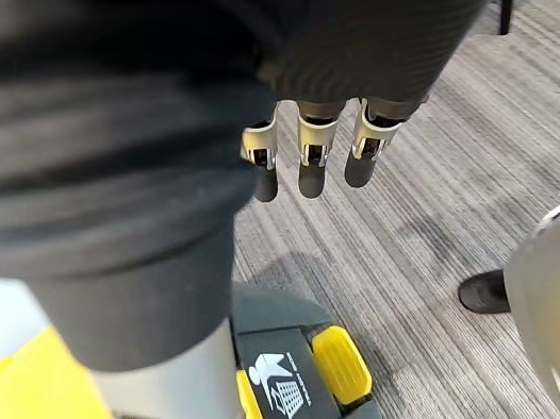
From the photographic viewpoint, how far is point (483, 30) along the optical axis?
2.036 feet

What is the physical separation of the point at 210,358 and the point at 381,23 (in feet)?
0.24

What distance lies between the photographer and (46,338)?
32.4 cm

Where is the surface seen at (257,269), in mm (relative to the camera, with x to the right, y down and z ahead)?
(-50, 132, 703)

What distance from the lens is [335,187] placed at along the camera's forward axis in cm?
65.9

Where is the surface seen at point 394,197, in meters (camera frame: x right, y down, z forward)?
(0.218, -0.023, 0.603)

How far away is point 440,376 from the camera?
1.649 feet

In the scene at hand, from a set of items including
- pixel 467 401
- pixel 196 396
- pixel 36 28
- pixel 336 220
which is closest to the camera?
pixel 36 28

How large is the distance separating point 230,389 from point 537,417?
0.58m

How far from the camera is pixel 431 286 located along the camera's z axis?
53.8cm

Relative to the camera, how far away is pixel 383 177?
622 millimetres

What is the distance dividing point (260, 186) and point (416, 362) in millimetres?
516

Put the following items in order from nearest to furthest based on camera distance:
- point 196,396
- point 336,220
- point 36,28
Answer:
point 36,28
point 196,396
point 336,220

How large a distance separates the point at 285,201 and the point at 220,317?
641mm

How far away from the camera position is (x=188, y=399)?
6.5 centimetres

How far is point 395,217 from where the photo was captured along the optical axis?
59.3cm

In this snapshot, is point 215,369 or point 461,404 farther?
point 461,404

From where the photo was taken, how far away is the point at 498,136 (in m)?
0.56

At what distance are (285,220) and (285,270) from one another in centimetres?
10.7

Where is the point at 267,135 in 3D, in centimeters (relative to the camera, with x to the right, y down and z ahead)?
(-0.5, -3.0, 13.1)

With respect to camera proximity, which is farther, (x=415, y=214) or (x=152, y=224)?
(x=415, y=214)
